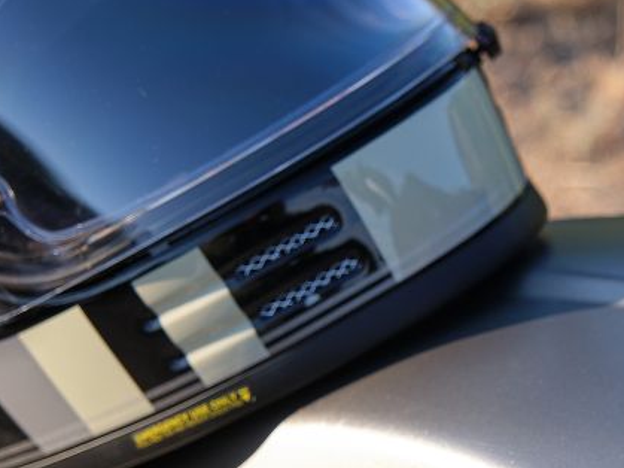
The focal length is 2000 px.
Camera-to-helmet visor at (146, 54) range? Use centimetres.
75.4 cm
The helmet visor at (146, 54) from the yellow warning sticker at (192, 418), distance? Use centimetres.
13.8 cm
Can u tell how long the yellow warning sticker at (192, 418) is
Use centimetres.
4.9 cm
